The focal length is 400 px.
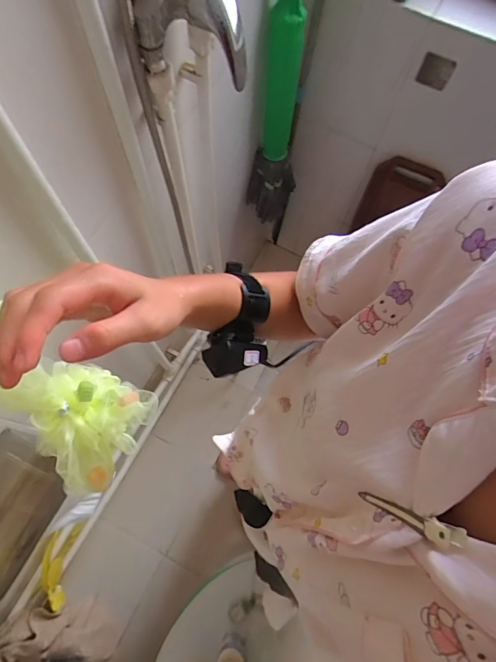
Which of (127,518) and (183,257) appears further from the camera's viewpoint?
(127,518)

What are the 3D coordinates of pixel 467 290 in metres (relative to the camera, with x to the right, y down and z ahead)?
(0.118, -0.022, 0.215)

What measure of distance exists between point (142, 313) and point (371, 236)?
0.633ft

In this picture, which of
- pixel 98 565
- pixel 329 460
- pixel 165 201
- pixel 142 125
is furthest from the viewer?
pixel 98 565

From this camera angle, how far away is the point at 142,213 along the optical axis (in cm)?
70.4

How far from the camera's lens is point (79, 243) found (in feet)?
1.69

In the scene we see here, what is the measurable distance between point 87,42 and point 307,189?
1247 millimetres

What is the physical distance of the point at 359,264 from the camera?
0.31 m

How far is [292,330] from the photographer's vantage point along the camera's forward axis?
44.2cm

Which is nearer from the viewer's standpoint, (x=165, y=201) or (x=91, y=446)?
(x=91, y=446)

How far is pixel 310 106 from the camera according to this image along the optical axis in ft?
3.97

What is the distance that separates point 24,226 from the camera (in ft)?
1.45

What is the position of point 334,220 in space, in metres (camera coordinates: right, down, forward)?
(0.382, -0.486, 1.769)

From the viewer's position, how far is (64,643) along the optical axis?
3.014ft

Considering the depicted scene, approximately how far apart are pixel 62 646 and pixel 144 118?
3.625ft

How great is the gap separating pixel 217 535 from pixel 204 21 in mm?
1408

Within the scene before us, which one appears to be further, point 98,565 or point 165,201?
point 98,565

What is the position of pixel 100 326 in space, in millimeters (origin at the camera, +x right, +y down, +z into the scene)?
(-88, -3, 238)

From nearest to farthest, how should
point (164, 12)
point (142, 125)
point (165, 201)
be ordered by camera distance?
1. point (164, 12)
2. point (142, 125)
3. point (165, 201)

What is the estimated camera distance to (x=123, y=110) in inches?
19.57

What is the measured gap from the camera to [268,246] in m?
1.91

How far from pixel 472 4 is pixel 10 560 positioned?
1385mm

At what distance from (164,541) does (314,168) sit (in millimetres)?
1396
